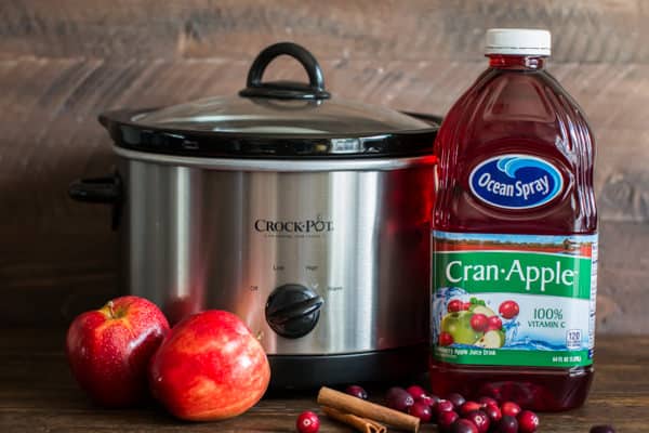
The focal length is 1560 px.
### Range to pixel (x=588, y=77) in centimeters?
135.4

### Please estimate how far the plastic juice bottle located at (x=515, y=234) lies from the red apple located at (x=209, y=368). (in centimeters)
23.5

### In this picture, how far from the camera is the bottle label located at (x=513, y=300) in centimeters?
111.1

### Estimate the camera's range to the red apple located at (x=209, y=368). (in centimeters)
107.0

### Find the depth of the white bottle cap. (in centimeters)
110.1

